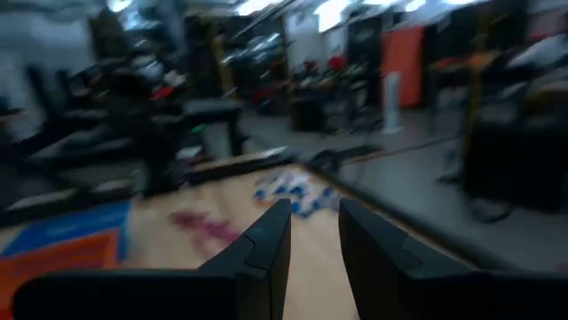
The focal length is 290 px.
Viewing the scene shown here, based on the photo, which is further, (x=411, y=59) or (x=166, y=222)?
(x=411, y=59)

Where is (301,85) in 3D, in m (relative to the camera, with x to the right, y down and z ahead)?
(0.231, -1.263, 4.865)

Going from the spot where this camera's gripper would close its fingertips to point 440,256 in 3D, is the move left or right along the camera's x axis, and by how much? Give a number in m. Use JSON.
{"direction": "right", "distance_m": 0.024}

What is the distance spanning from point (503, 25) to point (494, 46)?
0.187 metres

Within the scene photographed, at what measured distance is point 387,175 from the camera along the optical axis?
111.06 inches

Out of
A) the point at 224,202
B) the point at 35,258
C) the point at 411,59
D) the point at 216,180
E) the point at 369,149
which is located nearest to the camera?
the point at 35,258

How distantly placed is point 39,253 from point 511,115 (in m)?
3.321

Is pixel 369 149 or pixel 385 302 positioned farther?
pixel 369 149

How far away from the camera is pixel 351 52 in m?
4.682

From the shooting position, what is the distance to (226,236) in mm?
476

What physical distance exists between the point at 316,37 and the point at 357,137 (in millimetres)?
1971

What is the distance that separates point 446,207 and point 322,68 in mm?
3532

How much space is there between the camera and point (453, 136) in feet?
12.407

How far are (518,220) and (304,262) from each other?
2105 mm

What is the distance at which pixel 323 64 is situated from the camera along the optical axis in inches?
197.61

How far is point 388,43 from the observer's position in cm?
448.1

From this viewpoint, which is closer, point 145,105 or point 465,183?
point 145,105

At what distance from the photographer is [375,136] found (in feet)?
13.801

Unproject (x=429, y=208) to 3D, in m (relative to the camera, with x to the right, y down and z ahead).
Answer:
(1.058, 0.354, 2.132)

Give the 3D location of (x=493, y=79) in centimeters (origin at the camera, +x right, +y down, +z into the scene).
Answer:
(188.3, -74.4, 261.4)

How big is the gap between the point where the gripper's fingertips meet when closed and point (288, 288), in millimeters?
278

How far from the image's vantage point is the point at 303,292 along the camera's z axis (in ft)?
1.117

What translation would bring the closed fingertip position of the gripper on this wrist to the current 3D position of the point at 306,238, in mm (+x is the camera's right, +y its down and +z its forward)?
(19, 104, 344)

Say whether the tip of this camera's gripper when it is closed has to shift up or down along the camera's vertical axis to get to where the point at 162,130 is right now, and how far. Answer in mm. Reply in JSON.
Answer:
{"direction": "up", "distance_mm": 77}

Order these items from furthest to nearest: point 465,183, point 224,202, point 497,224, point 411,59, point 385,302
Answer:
point 411,59
point 465,183
point 497,224
point 224,202
point 385,302

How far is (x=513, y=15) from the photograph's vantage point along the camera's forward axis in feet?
8.557

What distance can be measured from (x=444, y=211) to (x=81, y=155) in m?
2.174
